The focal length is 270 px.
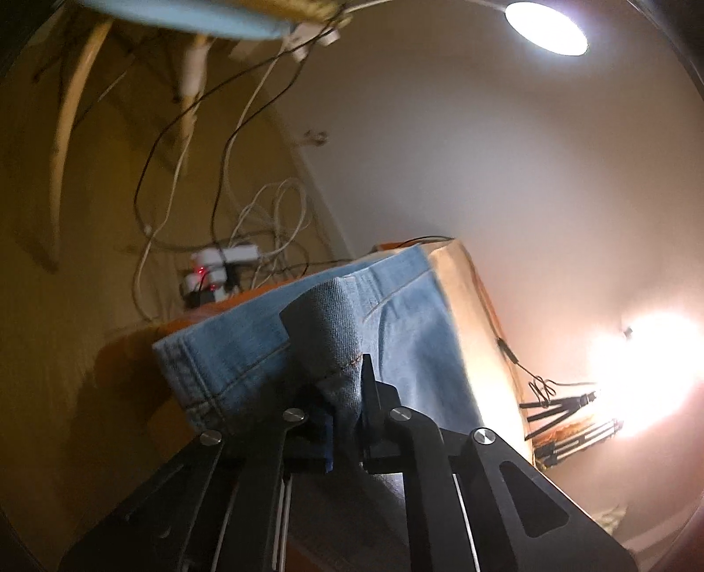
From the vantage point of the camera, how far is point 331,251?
78.8 cm

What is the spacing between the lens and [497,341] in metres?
0.491

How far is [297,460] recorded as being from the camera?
6.4cm

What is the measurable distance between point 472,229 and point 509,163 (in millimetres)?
193

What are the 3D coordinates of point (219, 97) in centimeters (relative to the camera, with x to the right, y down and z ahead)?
(-42.9, -65.6, 65.9)

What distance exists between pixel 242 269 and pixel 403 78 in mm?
662

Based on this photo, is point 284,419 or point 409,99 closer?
point 284,419

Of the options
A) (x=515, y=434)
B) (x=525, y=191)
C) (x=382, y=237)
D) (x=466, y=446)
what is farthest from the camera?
(x=382, y=237)

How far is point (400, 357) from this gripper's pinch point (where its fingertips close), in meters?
0.069

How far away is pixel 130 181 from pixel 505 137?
32.82 inches

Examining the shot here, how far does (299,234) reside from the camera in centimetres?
71.3

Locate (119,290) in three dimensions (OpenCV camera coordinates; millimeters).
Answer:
(-374, -4, 329)

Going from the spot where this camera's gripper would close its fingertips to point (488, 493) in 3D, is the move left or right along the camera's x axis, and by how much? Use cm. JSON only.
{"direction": "right", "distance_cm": 3.3}

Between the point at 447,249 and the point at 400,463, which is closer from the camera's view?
the point at 400,463

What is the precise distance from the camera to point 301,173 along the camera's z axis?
0.808 m

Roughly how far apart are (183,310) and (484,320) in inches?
21.53

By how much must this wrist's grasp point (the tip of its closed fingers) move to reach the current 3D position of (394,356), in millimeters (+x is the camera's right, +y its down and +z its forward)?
(33, 9, 52)

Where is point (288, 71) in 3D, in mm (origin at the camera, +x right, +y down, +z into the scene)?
(-216, -824, 742)

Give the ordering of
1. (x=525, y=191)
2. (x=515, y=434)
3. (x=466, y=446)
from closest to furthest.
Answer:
(x=466, y=446) → (x=515, y=434) → (x=525, y=191)

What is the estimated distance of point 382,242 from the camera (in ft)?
2.391

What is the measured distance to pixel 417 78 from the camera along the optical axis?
548 mm

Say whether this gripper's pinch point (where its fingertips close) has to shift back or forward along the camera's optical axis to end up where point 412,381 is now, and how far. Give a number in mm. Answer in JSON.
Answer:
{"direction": "forward", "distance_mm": 56}

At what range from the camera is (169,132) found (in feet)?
1.579

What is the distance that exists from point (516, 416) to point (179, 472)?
59.4 cm

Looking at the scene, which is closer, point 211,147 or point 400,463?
point 400,463

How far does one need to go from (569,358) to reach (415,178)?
61.4cm

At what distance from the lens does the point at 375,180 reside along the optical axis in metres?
0.696
